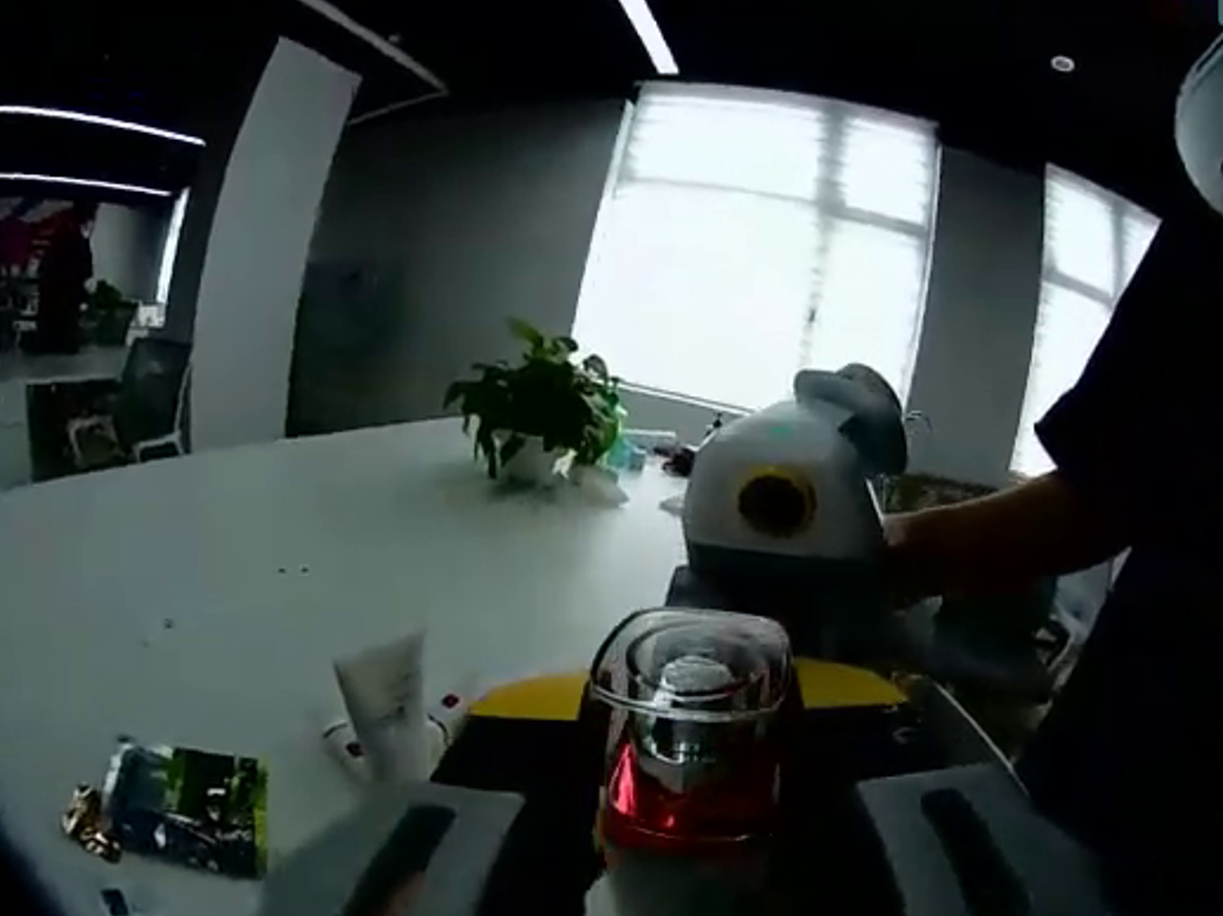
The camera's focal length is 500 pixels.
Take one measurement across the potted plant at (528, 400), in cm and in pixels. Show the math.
True span ≈ 33.7 cm
Edges: (489, 364), (596, 464)
Apparent span = √((596 - 489)² + (464 - 364)²) = 146 px
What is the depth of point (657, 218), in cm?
250.9
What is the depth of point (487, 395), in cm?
103.5
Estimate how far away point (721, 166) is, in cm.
238.3
